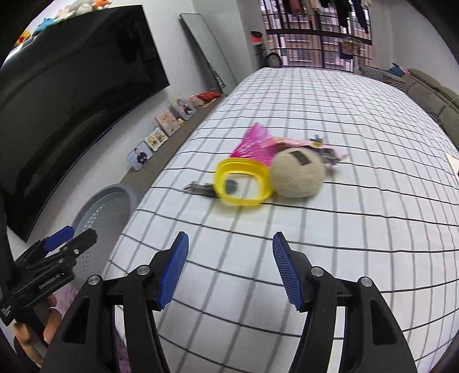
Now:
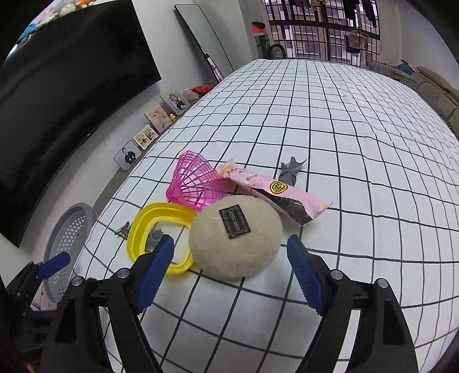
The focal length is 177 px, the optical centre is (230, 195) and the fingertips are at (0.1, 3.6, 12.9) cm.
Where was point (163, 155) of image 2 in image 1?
[211, 136]
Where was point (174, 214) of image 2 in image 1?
[243, 167]
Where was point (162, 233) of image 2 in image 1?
[235, 181]
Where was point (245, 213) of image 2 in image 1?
[305, 153]
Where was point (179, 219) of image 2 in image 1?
[247, 171]
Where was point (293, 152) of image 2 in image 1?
[315, 133]
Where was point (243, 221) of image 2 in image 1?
[305, 157]
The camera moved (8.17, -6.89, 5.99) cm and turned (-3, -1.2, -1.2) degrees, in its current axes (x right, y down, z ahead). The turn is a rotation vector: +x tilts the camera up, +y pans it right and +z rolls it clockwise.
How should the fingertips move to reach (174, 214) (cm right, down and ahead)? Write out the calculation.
Same point in image 1: (243, 167)
Lens distortion: small
With the camera's turn undone = (243, 167) rotated by (3, 1.2, 1.2) degrees = (248, 158)
Parallax in x = 248 − 174 = 74 px
Pixels from centre = 248 − 230 = 18 px
Depth = (focal length × move right − pixels from centre × move ahead) ÷ parallax = (177 × 8.17 − 18 × 5.99) ÷ 74 = (1446.09 − 107.82) ÷ 74 = 1338.27 ÷ 74 = 18.1 cm
Right of the camera ≈ -6.0 cm
Down from the camera ≈ 2.0 cm
Offset = (right, down, depth) − fingertips = (-6.0, 2.0, 18.1) − (0.1, 3.6, 12.9) = (-6.1, -1.6, 5.2) cm
Would the fingertips close on that exact spot? no
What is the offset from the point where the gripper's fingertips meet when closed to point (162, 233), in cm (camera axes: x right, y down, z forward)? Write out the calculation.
Same point in image 1: (235, 181)
Lens distortion: too large to triangulate
Estimated depth ≈ 16.8 cm
Right of the camera ≈ -7.0 cm
Down from the camera ≈ 3.8 cm
Offset = (right, down, depth) − fingertips = (-7.0, 3.8, 16.8) − (0.1, 3.6, 12.9) = (-7.1, 0.2, 3.9) cm
Would the fingertips close on that exact spot? no
